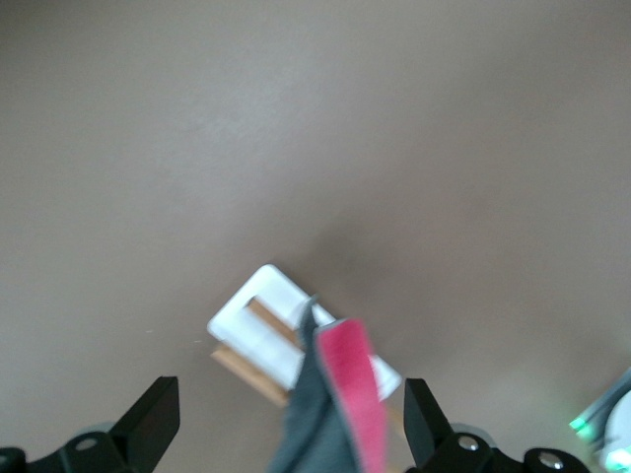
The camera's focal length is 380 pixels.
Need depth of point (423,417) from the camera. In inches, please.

4.7

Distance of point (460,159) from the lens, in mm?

477

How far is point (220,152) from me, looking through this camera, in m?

0.426

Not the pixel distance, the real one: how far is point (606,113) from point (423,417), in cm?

56.9

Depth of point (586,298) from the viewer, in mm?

540

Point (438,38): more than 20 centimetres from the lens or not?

yep

